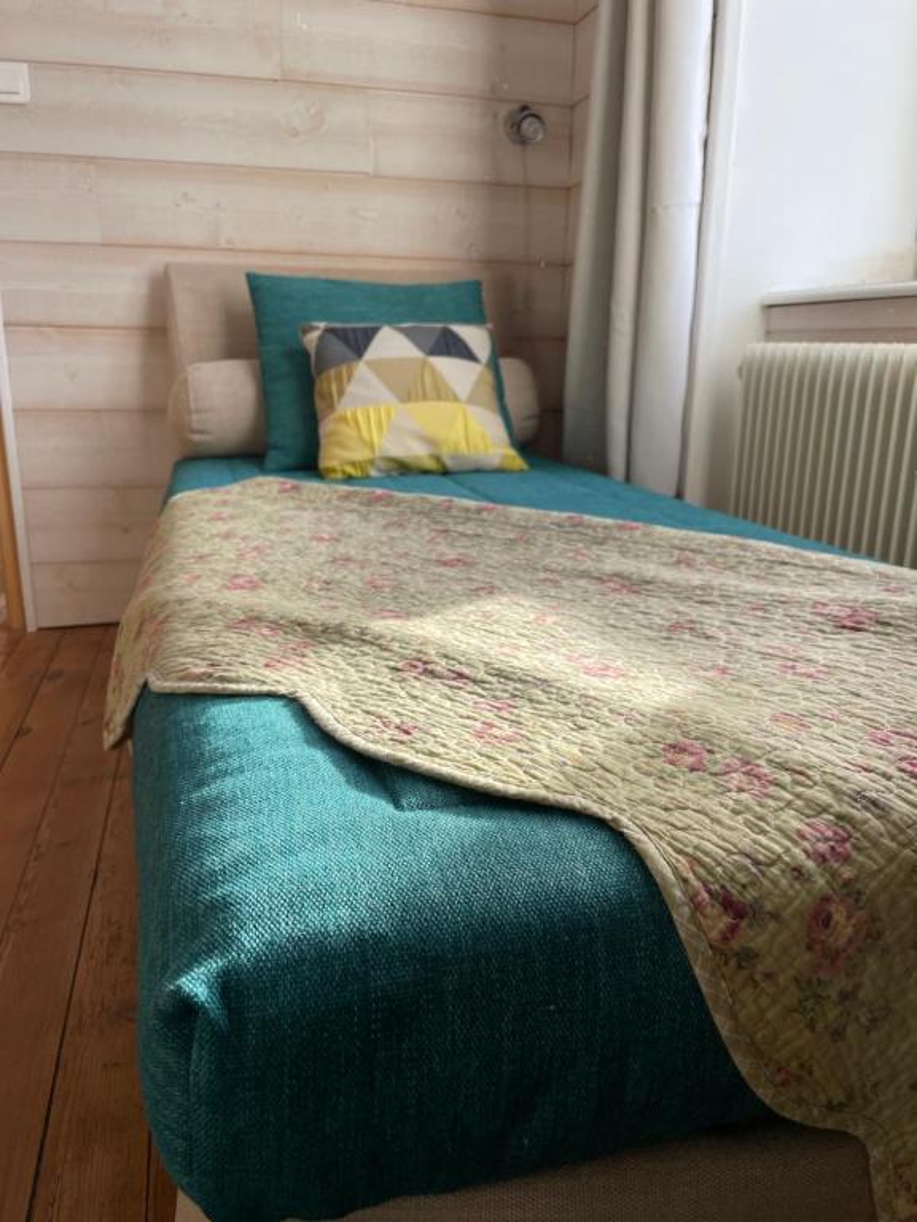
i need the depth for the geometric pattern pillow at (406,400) 3.143 m.
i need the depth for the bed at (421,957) 1.607 m.
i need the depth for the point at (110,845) 2.636 m.
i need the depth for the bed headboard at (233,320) 3.461 m.
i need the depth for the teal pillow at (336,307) 3.313 m.
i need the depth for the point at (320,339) 3.182 m.
